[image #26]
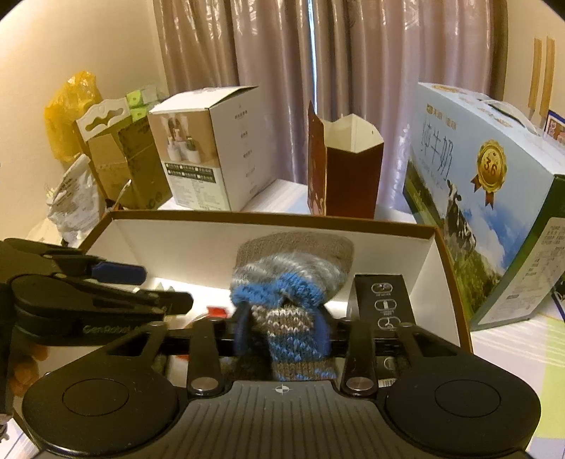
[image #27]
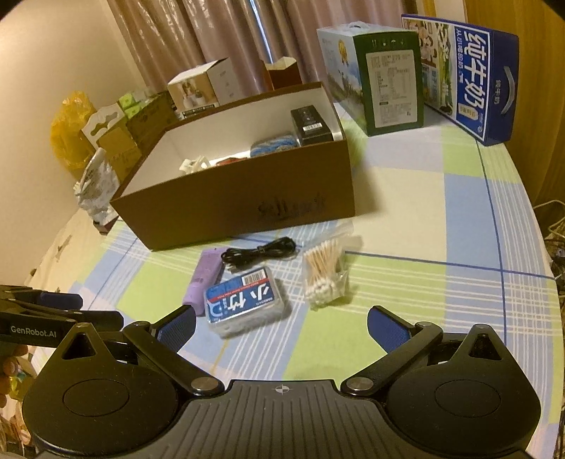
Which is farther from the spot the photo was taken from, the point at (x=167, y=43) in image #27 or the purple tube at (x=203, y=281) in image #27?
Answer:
The point at (x=167, y=43) in image #27
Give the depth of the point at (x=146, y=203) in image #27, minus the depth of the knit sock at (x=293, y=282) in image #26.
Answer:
20.0 cm
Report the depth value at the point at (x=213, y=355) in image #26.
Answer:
About 6.9 cm
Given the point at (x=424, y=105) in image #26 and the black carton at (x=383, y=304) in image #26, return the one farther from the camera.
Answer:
The point at (x=424, y=105) in image #26
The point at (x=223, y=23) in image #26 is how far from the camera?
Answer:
About 78.6 cm
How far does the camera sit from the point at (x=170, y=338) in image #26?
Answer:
About 7.8 cm
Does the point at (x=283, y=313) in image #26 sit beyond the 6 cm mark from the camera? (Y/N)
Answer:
Y
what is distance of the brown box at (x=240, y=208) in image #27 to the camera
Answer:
About 33.7 cm
